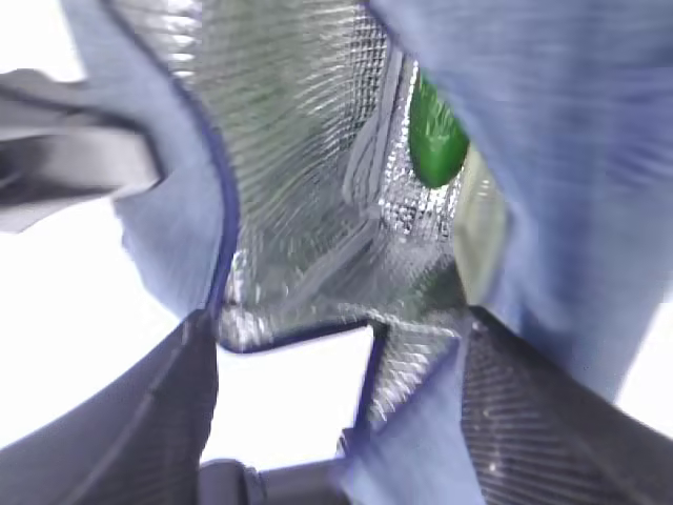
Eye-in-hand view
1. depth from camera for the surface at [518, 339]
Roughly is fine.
0.10m
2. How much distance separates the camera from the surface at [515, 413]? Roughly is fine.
0.09m
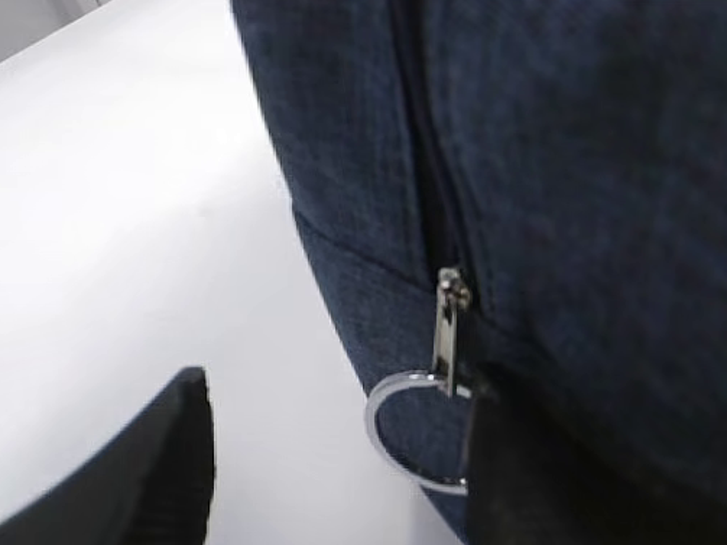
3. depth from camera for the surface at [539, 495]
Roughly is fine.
0.09m
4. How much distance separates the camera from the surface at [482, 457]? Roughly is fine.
0.11m
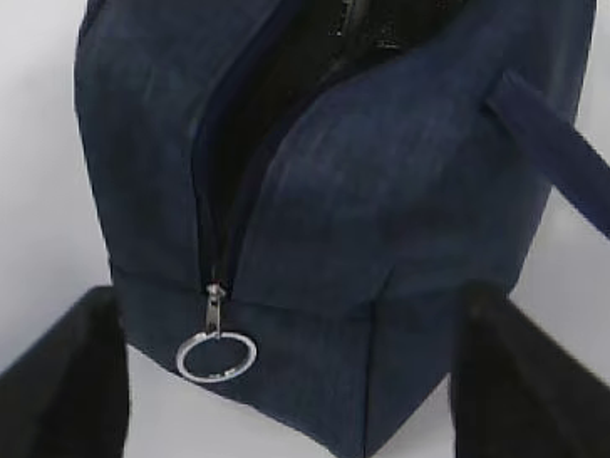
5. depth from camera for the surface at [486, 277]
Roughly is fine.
0.28m
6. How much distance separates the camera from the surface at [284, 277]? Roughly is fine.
0.26m
